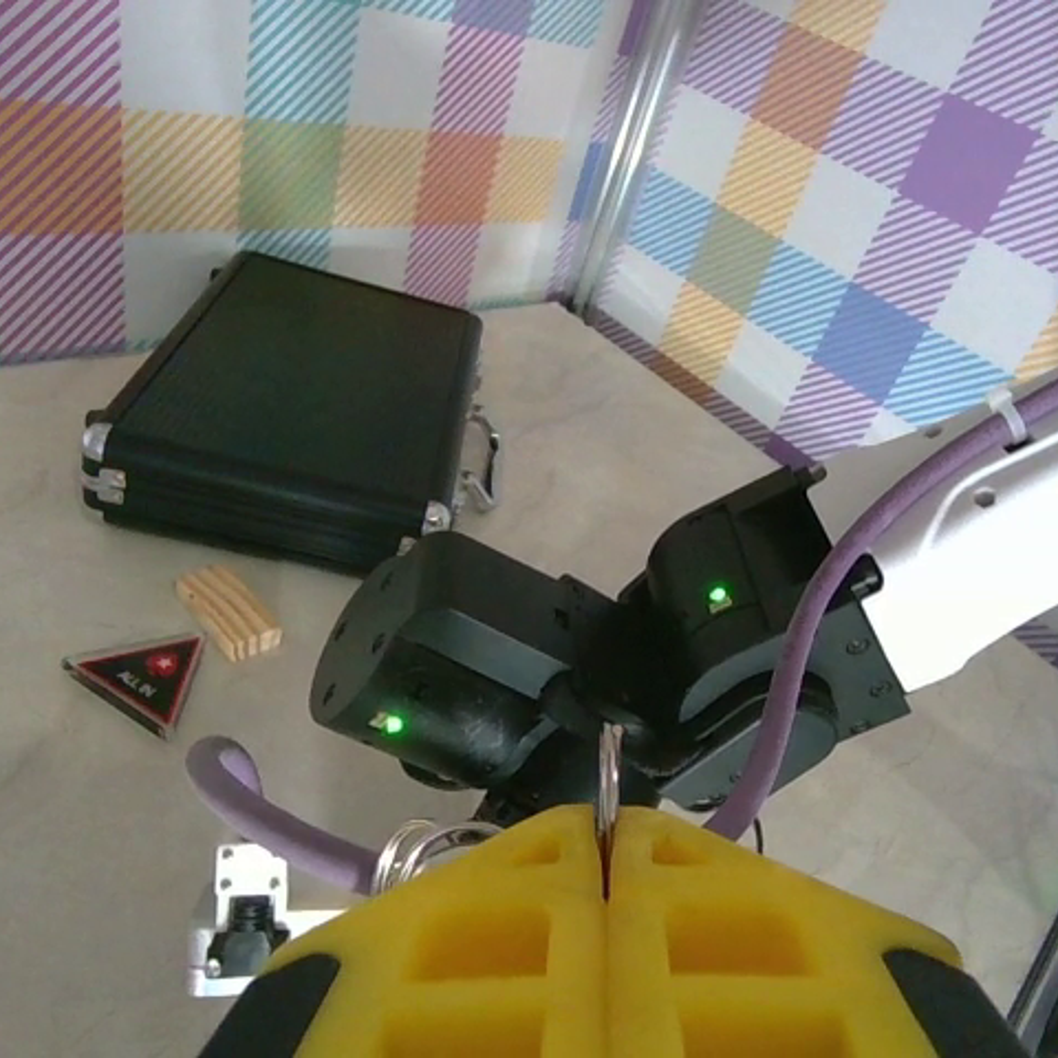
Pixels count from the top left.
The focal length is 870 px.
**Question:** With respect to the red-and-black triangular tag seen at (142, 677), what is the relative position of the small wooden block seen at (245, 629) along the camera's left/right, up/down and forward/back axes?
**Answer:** 1.5 inches to the right, 0.8 inches up and 1.4 inches forward

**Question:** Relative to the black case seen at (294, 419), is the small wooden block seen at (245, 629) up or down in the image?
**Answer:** down

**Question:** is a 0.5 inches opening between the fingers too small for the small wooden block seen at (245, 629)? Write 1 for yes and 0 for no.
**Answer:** 1

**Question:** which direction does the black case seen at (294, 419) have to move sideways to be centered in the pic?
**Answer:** right

